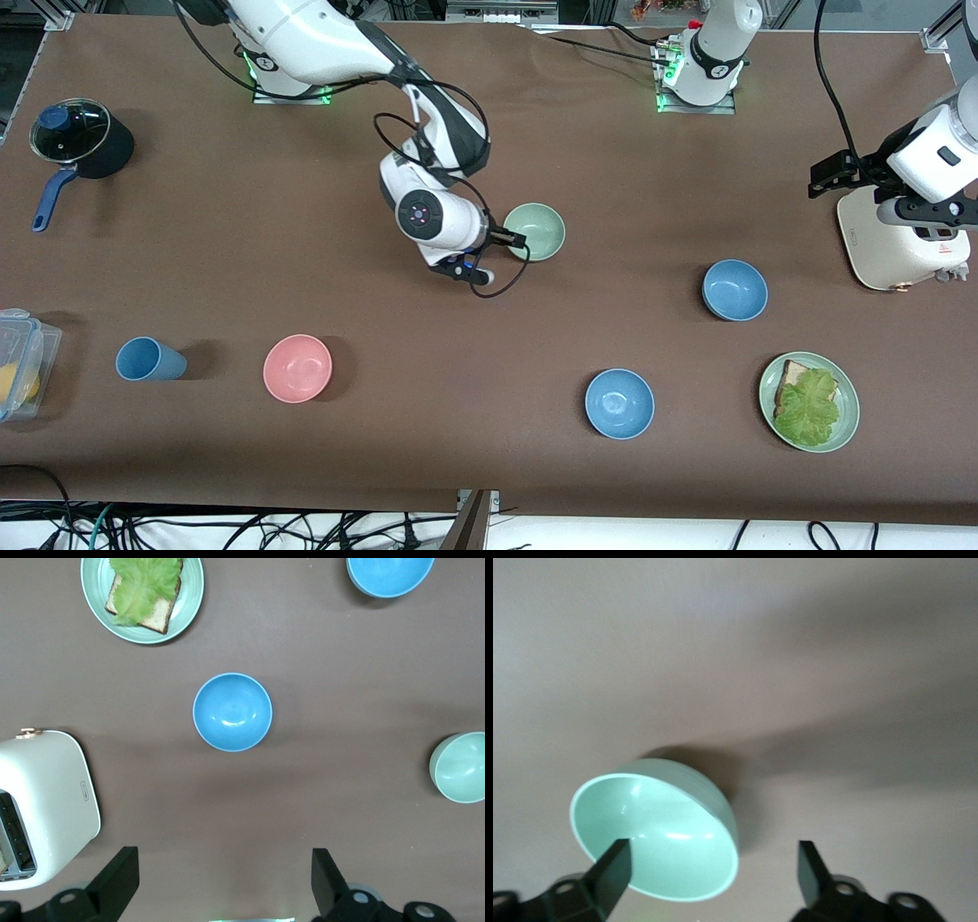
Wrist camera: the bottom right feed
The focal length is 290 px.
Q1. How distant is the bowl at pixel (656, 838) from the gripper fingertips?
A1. 12 cm.

